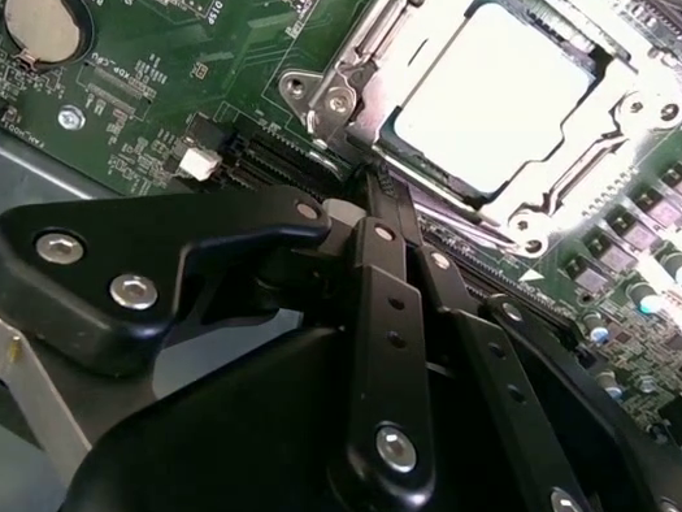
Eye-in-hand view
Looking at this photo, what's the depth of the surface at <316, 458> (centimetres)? ~6.8 centimetres.
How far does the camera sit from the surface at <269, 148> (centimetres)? ~15.4 centimetres.
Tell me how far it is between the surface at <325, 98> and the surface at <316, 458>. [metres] ~0.104 metres.
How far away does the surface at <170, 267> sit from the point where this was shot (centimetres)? ~8.2 centimetres.
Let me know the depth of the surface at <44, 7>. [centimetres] ~13.3 centimetres.
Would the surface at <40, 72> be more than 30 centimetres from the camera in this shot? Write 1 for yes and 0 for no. 0
